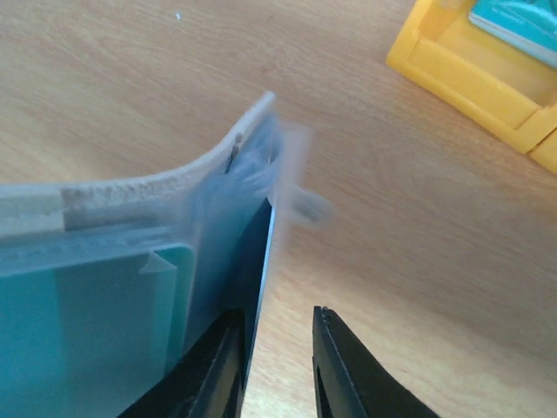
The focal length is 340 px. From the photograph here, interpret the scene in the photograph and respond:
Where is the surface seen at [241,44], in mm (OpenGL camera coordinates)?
(-32, 147, -311)

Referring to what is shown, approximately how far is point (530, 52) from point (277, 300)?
10.86 inches

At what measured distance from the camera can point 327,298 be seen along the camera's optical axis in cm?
24.3

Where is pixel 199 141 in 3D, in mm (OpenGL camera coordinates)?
(-64, 55, -289)

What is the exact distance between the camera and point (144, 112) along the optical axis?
0.30 metres

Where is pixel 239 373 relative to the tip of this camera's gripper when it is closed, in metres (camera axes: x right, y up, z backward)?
(-0.010, -0.010, 0.006)

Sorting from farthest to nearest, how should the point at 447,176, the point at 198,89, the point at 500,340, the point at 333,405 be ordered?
the point at 198,89, the point at 447,176, the point at 500,340, the point at 333,405

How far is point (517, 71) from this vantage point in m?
0.27

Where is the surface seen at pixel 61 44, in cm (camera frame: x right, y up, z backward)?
(-21.3, 16.0, -33.5)

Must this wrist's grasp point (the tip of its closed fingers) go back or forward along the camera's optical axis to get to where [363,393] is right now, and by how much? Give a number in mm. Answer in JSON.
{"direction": "back", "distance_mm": 41}

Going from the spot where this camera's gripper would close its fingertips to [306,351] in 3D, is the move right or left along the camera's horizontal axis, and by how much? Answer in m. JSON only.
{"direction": "right", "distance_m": 0.021}

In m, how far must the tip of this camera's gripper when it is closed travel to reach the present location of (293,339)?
0.15

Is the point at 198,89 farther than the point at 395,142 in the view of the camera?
Yes

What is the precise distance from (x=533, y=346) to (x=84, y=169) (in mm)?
362

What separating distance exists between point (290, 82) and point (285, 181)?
0.09m

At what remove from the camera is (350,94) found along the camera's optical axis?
285 millimetres

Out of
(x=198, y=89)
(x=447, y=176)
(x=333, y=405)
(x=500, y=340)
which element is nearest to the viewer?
(x=333, y=405)

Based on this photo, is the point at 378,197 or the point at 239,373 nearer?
the point at 239,373

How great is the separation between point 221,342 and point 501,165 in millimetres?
264

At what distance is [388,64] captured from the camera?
262 millimetres

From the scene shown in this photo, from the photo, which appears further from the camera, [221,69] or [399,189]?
[221,69]

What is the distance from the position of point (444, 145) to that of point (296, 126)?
0.12m

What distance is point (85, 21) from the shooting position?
1.115 ft

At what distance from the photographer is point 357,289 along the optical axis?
24.3 cm

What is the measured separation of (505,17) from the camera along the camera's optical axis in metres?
0.27

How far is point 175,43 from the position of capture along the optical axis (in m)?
0.32

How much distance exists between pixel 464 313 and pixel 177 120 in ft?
0.88
